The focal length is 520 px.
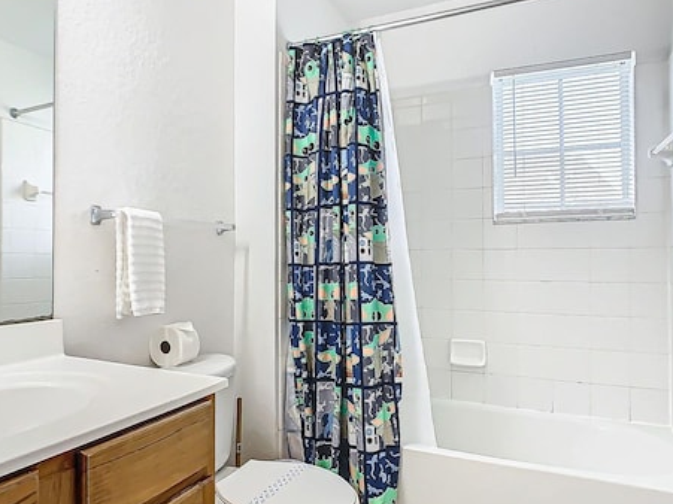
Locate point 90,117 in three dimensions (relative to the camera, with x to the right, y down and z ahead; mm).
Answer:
(-724, -395, 1486)

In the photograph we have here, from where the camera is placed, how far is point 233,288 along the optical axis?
7.04 ft

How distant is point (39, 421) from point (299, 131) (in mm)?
1500

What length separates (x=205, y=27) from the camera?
2017 mm

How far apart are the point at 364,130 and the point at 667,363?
1.72m

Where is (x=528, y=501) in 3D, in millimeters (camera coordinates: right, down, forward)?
(678, 887, 1853)

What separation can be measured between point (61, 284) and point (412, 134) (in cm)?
201

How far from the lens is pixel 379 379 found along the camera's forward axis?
1982 mm

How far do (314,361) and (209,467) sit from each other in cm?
96

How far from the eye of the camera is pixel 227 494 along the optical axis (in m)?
1.53

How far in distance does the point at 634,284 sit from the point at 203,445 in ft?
7.12

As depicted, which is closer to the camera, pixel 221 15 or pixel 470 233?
pixel 221 15

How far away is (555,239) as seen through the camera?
2.61 metres

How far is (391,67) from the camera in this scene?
9.47 feet

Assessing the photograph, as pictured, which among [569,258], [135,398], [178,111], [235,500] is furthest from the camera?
[569,258]

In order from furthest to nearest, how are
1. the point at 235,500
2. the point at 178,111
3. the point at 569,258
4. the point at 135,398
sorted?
1. the point at 569,258
2. the point at 178,111
3. the point at 235,500
4. the point at 135,398

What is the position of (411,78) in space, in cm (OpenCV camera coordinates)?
(39, -93, 286)

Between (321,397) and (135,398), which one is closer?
(135,398)

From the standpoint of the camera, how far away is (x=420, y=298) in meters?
2.82

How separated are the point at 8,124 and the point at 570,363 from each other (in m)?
2.49

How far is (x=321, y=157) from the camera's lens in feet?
6.75

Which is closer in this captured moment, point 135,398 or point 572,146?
point 135,398

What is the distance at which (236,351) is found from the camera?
7.01 ft
